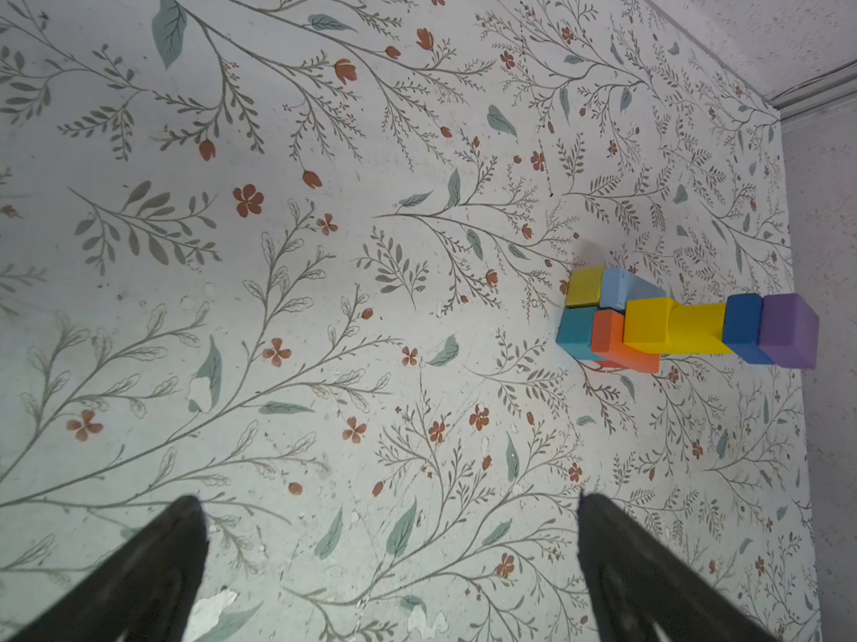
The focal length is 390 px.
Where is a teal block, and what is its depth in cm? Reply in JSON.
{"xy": [575, 329], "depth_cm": 30.7}
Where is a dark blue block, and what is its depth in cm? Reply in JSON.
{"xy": [743, 304], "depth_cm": 23.1}
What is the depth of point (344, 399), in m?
0.231
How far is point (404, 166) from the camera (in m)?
0.268
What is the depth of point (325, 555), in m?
0.217
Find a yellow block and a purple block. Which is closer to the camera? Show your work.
Yellow block: at (646, 312), depth ~ 27.4 cm
Purple block: at (790, 321), depth ~ 21.2 cm
Comparison: 21.2 < 27.4
Closer to the camera: purple block
